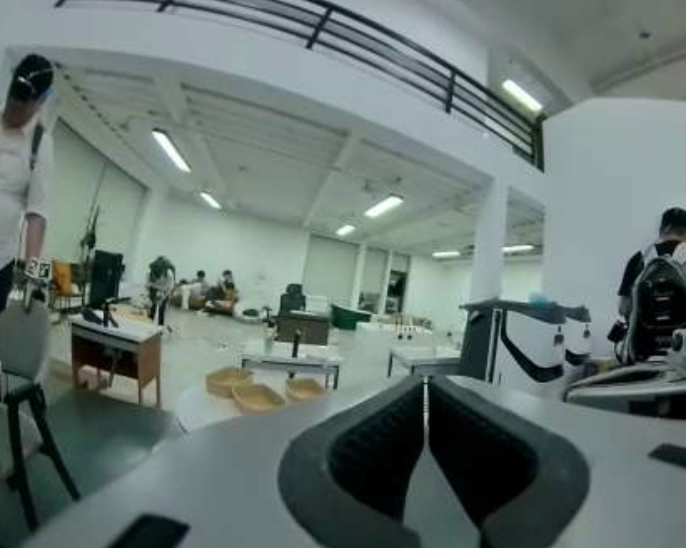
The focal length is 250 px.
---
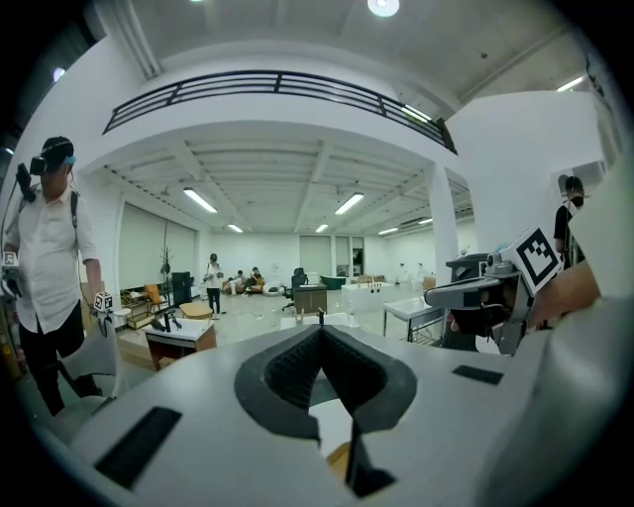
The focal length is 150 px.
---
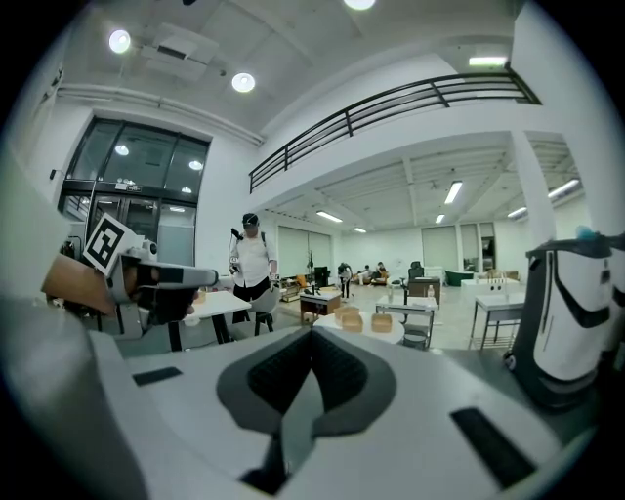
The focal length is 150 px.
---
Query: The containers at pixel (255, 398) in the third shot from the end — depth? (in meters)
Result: 0.78
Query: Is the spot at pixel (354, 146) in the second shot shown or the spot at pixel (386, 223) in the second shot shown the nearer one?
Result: spot at pixel (354, 146) in the second shot shown
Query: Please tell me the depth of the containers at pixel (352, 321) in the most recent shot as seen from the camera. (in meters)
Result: 0.82
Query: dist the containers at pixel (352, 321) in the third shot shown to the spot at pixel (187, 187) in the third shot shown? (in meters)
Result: 4.51
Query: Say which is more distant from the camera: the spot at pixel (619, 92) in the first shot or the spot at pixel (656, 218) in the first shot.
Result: spot at pixel (619, 92) in the first shot
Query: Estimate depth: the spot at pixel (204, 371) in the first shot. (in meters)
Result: 3.01
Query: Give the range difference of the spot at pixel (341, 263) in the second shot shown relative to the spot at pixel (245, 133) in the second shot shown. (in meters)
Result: 4.07
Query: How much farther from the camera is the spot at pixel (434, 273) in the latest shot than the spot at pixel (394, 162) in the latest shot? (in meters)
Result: 2.69
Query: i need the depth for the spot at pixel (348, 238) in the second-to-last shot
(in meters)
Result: 5.26
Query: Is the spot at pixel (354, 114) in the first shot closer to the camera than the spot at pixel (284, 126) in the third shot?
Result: yes
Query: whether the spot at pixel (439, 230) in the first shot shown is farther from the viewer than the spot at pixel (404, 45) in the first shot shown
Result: yes
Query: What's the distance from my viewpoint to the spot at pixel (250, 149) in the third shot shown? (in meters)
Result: 3.90
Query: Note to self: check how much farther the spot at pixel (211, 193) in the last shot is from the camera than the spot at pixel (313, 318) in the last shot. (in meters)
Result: 0.43
